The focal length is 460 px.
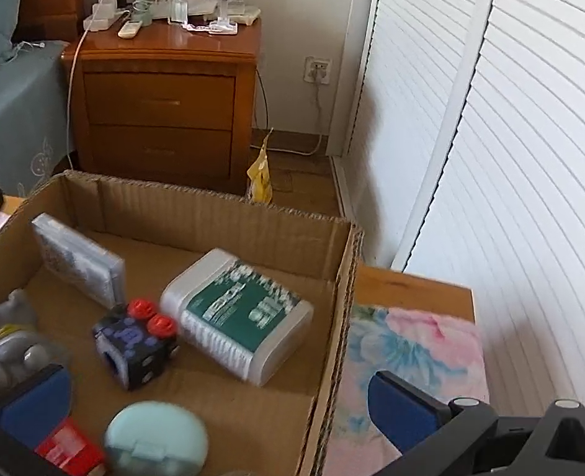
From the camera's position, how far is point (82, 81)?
3.297 ft

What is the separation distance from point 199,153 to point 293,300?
94.9 centimetres

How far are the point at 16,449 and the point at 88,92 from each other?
113.9 cm

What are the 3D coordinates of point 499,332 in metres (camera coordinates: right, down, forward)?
(0.249, 0.107, 0.505)

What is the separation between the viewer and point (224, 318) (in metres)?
0.28

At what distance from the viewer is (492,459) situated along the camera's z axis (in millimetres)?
81

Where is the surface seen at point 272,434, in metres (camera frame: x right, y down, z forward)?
(-0.010, 0.118, 0.264)

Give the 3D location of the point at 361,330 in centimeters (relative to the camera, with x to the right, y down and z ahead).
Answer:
(5.5, 7.1, 35.7)

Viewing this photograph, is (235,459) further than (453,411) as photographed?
Yes

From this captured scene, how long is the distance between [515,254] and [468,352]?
188 millimetres

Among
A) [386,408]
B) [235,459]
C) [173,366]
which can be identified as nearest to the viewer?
[386,408]

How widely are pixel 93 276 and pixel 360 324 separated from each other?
8.12 inches

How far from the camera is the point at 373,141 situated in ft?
4.04

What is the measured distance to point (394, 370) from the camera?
333mm

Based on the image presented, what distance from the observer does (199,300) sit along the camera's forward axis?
287mm

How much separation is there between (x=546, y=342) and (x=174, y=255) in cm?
36.9

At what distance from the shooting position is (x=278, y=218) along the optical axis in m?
0.35

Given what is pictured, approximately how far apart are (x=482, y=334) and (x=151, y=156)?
944mm

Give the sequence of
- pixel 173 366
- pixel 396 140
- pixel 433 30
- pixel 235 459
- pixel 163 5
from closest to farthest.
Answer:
pixel 235 459 → pixel 173 366 → pixel 433 30 → pixel 396 140 → pixel 163 5

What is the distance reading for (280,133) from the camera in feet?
5.18

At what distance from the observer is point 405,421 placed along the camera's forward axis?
110mm

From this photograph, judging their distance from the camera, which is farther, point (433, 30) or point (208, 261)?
point (433, 30)

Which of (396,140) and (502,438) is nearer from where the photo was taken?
(502,438)
